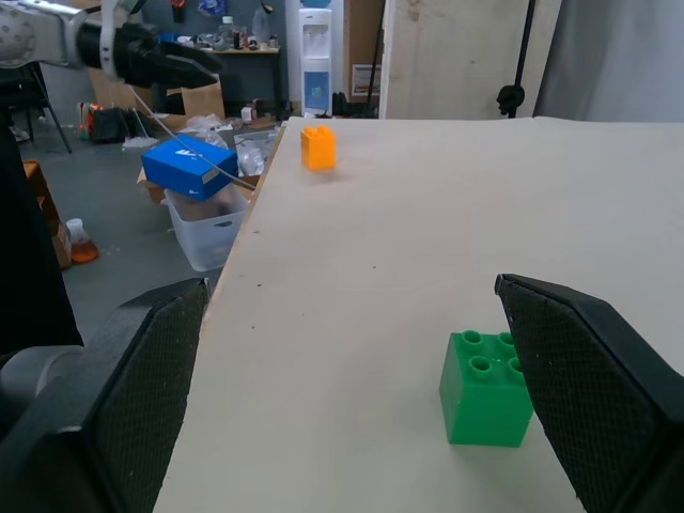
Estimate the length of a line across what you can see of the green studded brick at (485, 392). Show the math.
Real size: about 4.7 cm
Endpoints: (483, 443), (489, 335)
Size in pixels = sqrt((489 - 483)^2 + (443 - 335)^2) = 108 px
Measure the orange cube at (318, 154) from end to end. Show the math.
Real size: about 4.6 cm
Endpoints: (317, 127), (319, 169)
Size in pixels = sqrt((319 - 317)^2 + (169 - 127)^2) = 42 px
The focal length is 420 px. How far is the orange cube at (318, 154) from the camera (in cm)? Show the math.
Distance from the camera = focal length * real size / size in pixels = 420 * 4.6 / 42 = 46.0 cm
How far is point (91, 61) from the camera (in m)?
0.436
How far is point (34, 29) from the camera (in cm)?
41.4
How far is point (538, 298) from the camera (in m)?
0.086
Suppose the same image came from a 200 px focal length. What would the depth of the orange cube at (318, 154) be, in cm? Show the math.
Distance from the camera = focal length * real size / size in pixels = 200 * 4.6 / 42 = 21.9 cm
